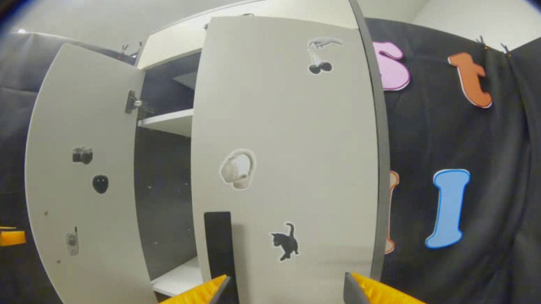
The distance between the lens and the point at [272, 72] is 28.9 cm.
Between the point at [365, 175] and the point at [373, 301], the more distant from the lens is the point at [365, 175].
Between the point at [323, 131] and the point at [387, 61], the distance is 59.7 cm.
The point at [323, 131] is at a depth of 29.0 cm.
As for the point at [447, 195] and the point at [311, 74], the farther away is the point at [447, 195].
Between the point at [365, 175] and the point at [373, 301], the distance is 22.3 cm.
